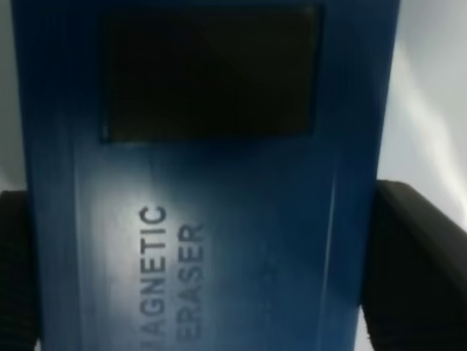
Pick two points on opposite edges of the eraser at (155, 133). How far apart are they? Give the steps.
Actual span ≈ 5.2 cm
Endpoints: (23, 133), (380, 133)
Span in the image = 380 − 23 = 357 px
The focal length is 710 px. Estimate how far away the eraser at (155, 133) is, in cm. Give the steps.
Distance from the camera = focal length × actual span / span in the image = 710 × 5.2 / 357 = 10.3 cm
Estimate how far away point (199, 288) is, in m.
0.11
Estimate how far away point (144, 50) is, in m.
0.10
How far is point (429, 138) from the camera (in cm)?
13.2
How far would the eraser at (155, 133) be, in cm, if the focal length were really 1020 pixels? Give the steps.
Distance from the camera = focal length × actual span / span in the image = 1020 × 5.2 / 357 = 14.9 cm
